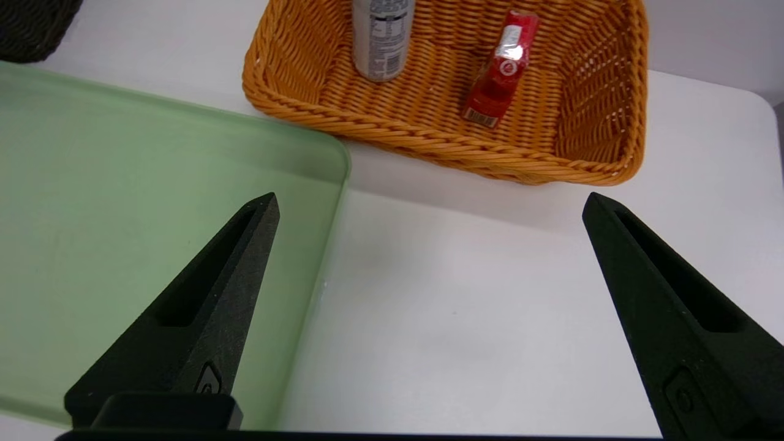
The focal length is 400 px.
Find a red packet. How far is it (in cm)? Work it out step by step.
Location: (493, 87)
Edges: (488, 61), (521, 75)
Apparent size = sqrt((521 - 488)^2 + (75 - 61)^2) = 36 px
True size: about 2.6 cm
Depth = focal length * true size / apparent size = 400 * 2.6 / 36 = 28.9 cm
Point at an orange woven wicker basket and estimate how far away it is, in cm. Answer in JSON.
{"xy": [567, 138], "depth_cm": 35.4}
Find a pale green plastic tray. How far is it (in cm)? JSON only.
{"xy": [135, 167], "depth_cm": 34.7}
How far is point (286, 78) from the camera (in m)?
0.318
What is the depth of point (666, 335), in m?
0.078
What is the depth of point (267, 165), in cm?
35.4
